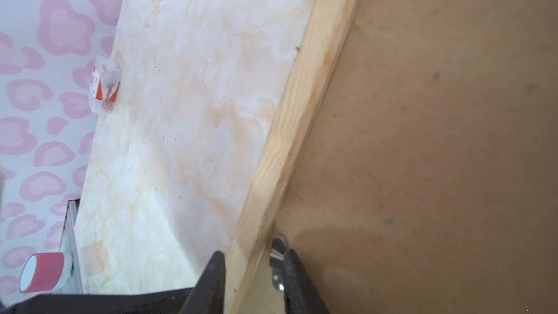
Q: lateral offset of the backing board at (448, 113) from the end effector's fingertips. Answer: Roughly 2.5in right.
